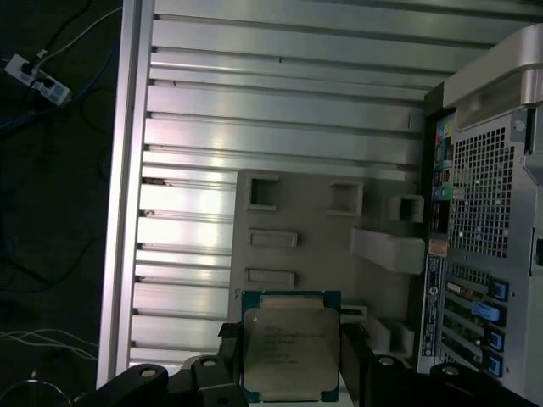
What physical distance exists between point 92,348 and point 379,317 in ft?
3.872

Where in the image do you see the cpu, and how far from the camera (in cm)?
[290,348], 14.3 cm

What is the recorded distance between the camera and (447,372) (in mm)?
102

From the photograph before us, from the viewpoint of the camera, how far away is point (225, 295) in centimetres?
40.5

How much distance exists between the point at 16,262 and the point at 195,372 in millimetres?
1421

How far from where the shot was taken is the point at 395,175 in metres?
0.411

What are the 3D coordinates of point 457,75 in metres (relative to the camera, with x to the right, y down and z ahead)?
(0.185, -0.132, 0.330)

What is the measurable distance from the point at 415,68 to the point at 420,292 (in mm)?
274

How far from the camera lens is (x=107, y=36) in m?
1.203

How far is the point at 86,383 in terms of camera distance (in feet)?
3.967

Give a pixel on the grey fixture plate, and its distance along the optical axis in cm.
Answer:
(322, 229), 40.2 cm

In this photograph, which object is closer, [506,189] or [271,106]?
[506,189]

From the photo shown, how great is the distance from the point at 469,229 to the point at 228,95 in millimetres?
301

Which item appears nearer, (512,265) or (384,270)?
(512,265)

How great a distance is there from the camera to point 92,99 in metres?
1.198

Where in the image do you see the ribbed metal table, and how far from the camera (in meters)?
(280, 102), 0.406 meters

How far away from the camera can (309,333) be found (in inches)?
5.64

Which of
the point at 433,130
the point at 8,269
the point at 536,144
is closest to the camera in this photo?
the point at 536,144

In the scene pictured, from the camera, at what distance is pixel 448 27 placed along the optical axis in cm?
41.1

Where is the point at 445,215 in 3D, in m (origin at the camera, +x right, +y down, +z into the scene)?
(0.189, 0.009, 0.361)
